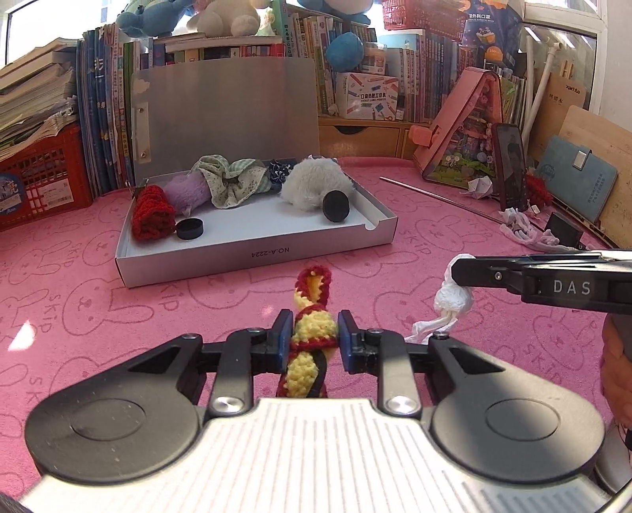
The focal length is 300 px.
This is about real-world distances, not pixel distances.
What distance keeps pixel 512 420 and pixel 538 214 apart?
0.555 m

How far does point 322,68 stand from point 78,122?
1.518 feet

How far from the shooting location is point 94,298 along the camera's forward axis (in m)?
0.225

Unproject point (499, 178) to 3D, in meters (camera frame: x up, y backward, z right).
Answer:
(0.122, -0.440, 0.325)

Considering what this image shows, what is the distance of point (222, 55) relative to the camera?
0.411m

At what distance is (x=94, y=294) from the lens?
0.229m

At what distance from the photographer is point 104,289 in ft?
0.775

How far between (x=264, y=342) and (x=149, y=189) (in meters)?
0.308

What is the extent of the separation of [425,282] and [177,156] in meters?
0.398

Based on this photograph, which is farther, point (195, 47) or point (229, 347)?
point (195, 47)

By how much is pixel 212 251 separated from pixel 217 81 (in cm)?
32.0

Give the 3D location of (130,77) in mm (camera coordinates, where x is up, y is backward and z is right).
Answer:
(278, -352, -301)

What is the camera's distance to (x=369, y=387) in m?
0.185

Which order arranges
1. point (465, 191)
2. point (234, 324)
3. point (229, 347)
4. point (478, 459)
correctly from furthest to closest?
1. point (465, 191)
2. point (234, 324)
3. point (229, 347)
4. point (478, 459)

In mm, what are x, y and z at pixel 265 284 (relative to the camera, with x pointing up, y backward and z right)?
(-33, -266, -46)

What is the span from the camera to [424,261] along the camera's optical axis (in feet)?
1.034

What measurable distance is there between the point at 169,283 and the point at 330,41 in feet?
1.736

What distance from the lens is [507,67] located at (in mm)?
568

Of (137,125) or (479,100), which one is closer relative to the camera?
(137,125)

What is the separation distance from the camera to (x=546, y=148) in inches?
21.47

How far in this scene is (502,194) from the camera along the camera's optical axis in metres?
0.441

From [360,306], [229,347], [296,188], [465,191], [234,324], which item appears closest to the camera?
[229,347]

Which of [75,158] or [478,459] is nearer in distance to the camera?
[478,459]
